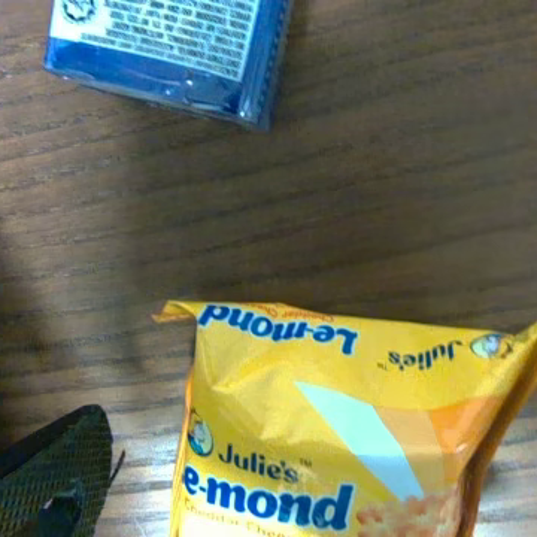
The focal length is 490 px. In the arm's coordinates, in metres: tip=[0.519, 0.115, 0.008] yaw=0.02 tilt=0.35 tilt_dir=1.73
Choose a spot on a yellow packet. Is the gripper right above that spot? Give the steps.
Yellow packet: pixel (352, 410)
Spot straight below the gripper: (331, 444)
Offset right in the image: about 0.004 m
Offset up in the image: about 0.012 m
Image right, in the arm's axes = (cos(yaw), sin(yaw)) = (cos(0.02), sin(0.02)) = (1.000, 0.020)
Image up, in the arm's axes = (-sin(yaw), cos(yaw)) = (-0.020, 1.000)
Move = offset right * image right + offset up * image up = 0.004 * (1.000, 0.020) + 0.012 * (-0.020, 1.000) = (0.004, 0.012) m
Target = tip + move = (0.519, 0.115) + (0.004, 0.012) = (0.523, 0.127) m
Distance to move = sqrt(0.004^2 + 0.012^2) = 0.013 m
Lined up (within 0.02 m)? 0.013 < 0.02, so yes
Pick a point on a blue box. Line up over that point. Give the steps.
Blue box: pixel (185, 54)
Spot straight below the gripper: (331, 444)
Offset right in the image: about -0.025 m
Offset up in the image: about 0.072 m
Image right, in the arm's axes = (cos(yaw), sin(yaw)) = (cos(0.02), sin(0.02)) = (1.000, 0.020)
Image up, in the arm's axes = (-sin(yaw), cos(yaw)) = (-0.020, 1.000)
Move = offset right * image right + offset up * image up = -0.025 * (1.000, 0.020) + 0.072 * (-0.020, 1.000) = (-0.026, 0.071) m
Target = tip + move = (0.519, 0.115) + (-0.026, 0.071) = (0.493, 0.186) m
Distance to move = sqrt((-0.026)^2 + 0.071^2) = 0.076 m
Lined up before the move (within 0.02 m)? 0.076 >= 0.02, so no
